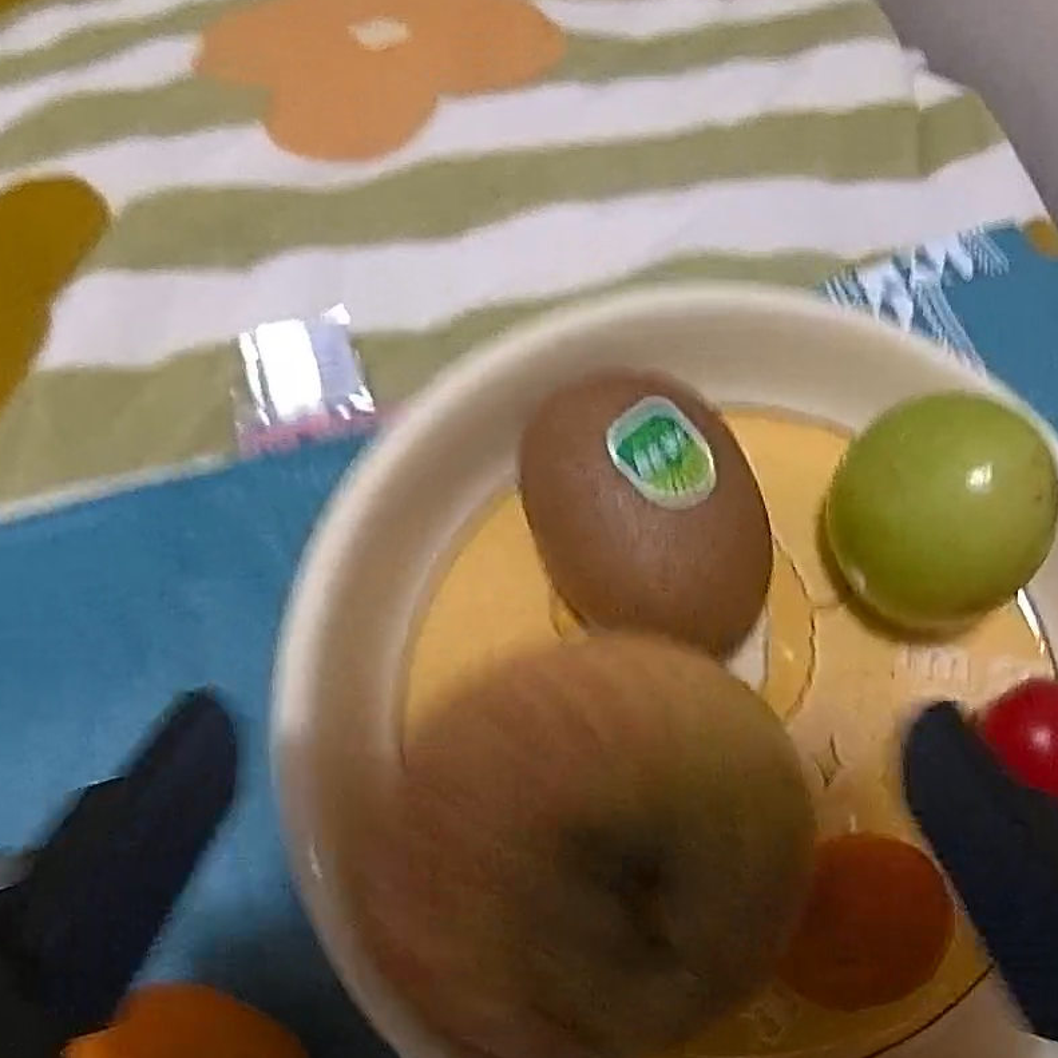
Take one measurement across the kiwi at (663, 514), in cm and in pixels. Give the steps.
True size ≈ 4.7 cm
Opposite edges: (540, 560), (756, 481)
Apparent size = √((756 - 540)² + (560 - 481)²) = 230 px
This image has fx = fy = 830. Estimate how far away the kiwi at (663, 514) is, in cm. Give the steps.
Depth = focal length × true size / apparent size = 830 × 4.7 / 230 = 17.0 cm
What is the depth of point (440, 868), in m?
0.100
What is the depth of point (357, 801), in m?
0.143
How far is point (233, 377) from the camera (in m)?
0.421
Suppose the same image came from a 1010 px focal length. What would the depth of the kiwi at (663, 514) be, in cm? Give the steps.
Depth = focal length × true size / apparent size = 1010 × 4.7 / 230 = 20.6 cm
